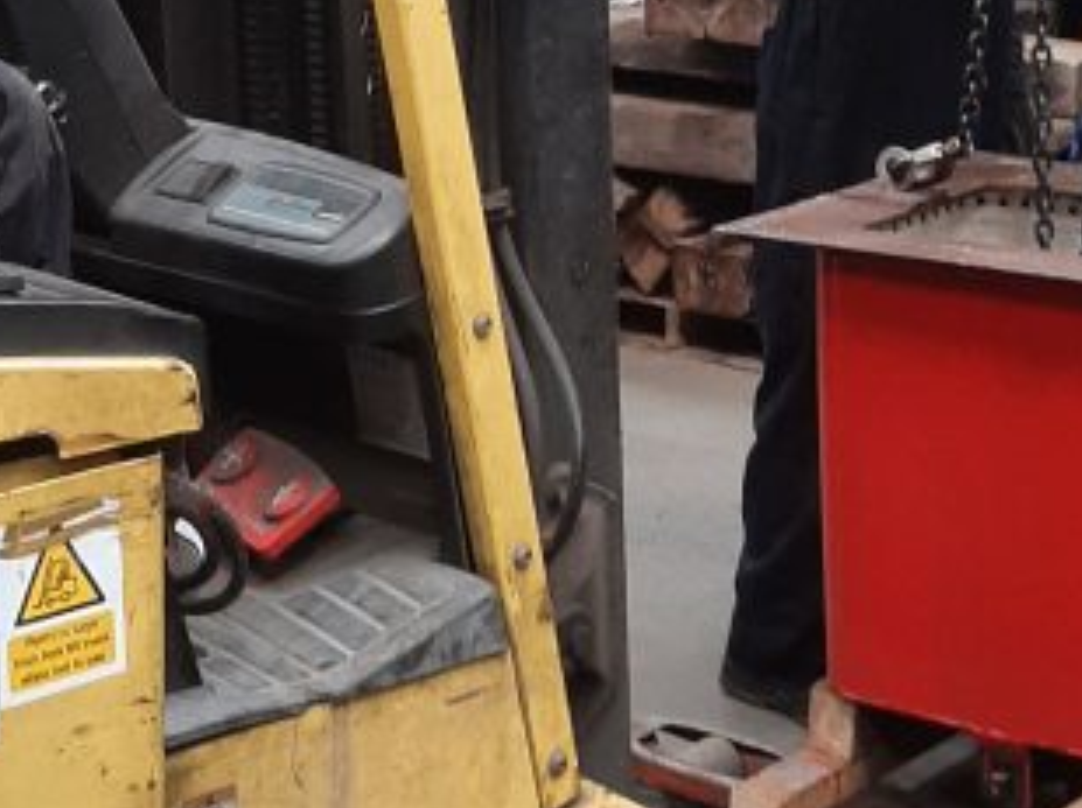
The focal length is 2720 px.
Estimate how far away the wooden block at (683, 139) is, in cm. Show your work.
Edges: (611, 134), (754, 146)
True span ≈ 35.5 cm
Span in pixels = sqrt((754 - 611)^2 + (146 - 134)^2) = 144 px
Distance from the camera = focal length * true span / span in pixels = 2720 * 35.5 / 144 = 670.6 cm
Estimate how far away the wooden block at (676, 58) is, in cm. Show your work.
Edges: (611, 56), (758, 68)
True span ≈ 37.2 cm
Span in pixels = sqrt((758 - 611)^2 + (68 - 56)^2) = 147 px
Distance from the camera = focal length * true span / span in pixels = 2720 * 37.2 / 147 = 688.3 cm
